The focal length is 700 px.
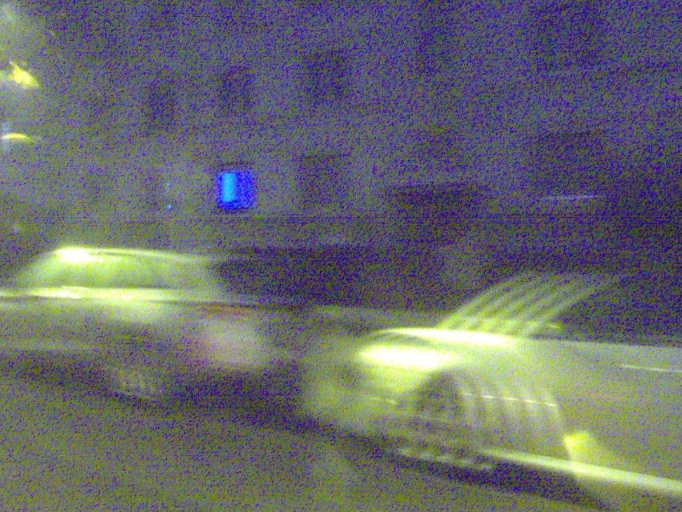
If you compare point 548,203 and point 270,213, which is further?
point 270,213

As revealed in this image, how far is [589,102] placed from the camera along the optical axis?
17.2 m

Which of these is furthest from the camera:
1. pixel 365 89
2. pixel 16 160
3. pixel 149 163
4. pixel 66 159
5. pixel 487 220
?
pixel 16 160

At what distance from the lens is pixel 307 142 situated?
21.3 m

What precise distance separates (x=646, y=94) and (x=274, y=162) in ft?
33.6

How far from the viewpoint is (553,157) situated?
17.8 meters

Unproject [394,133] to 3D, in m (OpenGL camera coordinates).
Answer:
(1.44, 3.32, -19.93)

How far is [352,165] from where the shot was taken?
20497mm

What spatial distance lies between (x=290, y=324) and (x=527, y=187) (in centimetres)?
1264

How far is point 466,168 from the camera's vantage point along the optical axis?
19.0 m

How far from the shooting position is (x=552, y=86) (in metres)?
17.8

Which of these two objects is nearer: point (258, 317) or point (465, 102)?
point (258, 317)

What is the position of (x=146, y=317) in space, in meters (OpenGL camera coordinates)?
(-1.73, -0.53, -6.09)

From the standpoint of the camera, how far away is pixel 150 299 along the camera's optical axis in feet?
20.5

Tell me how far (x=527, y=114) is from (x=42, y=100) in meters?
21.0

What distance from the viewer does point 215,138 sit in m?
23.2

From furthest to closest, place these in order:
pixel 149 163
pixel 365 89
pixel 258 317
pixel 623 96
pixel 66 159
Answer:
pixel 66 159, pixel 149 163, pixel 365 89, pixel 623 96, pixel 258 317

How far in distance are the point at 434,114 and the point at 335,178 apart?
3377 millimetres

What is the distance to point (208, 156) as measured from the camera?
23.5m

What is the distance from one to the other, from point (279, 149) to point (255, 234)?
2.75 meters

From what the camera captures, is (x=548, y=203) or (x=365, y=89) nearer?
(x=548, y=203)

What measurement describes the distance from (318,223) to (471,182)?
4619 millimetres

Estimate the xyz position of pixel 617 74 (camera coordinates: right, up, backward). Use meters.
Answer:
(6.13, 4.00, -16.89)
